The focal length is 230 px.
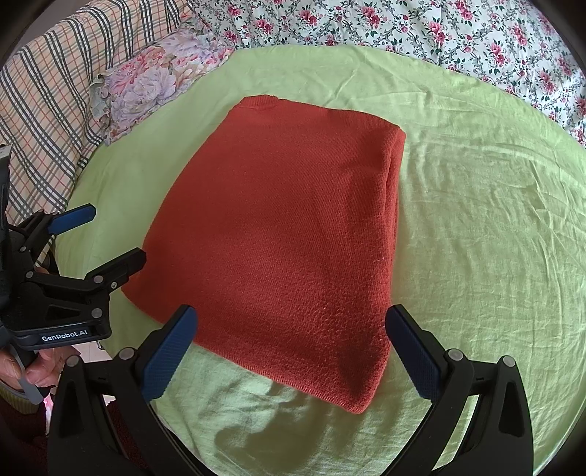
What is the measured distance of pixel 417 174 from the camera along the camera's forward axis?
0.756ft

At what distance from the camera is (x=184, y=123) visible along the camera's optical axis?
0.37 meters

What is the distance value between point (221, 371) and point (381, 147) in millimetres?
247

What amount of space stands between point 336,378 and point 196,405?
0.419 ft

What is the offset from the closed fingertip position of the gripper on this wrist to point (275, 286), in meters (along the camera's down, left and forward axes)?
(-0.005, 0.012, 0.029)

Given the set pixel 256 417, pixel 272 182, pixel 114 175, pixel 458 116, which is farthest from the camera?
pixel 114 175

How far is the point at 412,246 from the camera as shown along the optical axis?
0.18 meters

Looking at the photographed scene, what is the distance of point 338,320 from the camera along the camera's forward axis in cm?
13.8

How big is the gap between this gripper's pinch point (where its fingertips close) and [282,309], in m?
0.02

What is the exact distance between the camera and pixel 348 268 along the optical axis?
5.94 inches

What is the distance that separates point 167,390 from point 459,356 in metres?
0.22

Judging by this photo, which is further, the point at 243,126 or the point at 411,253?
the point at 243,126

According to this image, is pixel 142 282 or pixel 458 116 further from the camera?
pixel 458 116

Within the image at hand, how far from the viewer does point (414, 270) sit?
6.59 inches

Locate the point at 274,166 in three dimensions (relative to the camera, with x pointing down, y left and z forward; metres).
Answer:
(-0.073, 0.016, 0.210)

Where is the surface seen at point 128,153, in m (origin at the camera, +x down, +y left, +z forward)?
(-0.195, 0.358, 0.372)

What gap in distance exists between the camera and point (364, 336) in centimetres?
12.6

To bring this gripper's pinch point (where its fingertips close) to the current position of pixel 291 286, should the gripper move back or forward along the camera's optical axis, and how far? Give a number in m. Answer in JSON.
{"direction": "forward", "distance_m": 0.027}

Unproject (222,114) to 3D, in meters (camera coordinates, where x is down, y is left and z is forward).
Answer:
(-0.240, 0.129, 0.360)

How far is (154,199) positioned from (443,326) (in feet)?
1.18

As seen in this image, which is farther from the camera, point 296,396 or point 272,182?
point 272,182

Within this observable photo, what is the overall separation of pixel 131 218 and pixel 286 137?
24.0 centimetres

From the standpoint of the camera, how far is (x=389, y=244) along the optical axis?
6.18 inches

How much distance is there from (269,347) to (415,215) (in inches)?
7.03

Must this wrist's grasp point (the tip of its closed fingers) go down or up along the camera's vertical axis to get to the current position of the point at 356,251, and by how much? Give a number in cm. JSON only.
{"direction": "up", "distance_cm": 3.0}

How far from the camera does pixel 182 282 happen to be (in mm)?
171

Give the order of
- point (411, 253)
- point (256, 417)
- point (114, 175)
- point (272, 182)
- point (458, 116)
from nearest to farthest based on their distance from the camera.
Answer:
1. point (256, 417)
2. point (411, 253)
3. point (272, 182)
4. point (458, 116)
5. point (114, 175)
